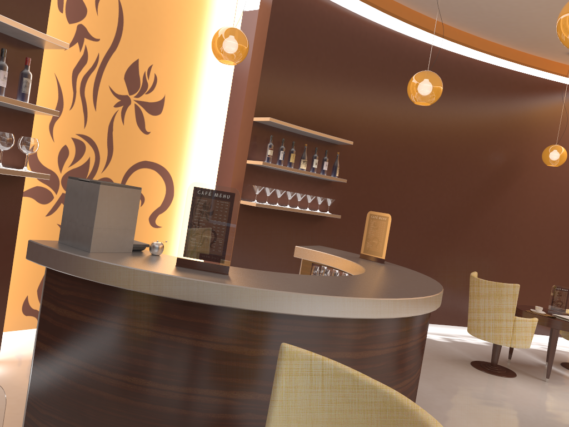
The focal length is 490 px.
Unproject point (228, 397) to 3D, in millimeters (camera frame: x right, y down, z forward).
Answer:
(-249, 819, 2198)

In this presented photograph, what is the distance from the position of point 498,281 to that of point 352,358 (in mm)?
5489

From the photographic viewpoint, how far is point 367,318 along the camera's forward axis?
7.95 ft

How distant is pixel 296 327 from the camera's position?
2249 mm

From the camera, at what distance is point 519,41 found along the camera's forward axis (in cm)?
640

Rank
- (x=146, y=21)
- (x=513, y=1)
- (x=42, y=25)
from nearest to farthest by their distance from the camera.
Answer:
(x=42, y=25) → (x=146, y=21) → (x=513, y=1)

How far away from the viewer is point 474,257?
700cm

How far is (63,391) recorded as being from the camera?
2.31 m

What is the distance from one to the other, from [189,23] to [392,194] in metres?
3.23

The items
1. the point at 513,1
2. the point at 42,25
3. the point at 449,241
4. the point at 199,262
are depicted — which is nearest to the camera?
the point at 199,262

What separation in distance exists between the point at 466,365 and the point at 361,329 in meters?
3.63

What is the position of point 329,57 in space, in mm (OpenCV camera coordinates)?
(516, -1797, 5680)

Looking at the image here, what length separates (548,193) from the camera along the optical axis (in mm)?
7228

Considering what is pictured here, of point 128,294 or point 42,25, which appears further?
point 42,25

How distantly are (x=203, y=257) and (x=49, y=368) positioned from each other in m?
0.90

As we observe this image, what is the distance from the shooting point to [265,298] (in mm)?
2149

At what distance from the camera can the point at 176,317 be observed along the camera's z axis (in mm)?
2177

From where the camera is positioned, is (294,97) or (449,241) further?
(449,241)

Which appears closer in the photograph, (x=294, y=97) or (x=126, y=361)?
(x=126, y=361)

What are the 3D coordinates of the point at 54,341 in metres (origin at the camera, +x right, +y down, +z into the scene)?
(-1.10, 0.61, 2.35)

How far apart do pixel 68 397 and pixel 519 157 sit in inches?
263

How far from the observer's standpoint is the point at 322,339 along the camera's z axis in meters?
2.30

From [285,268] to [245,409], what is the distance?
3.47 metres
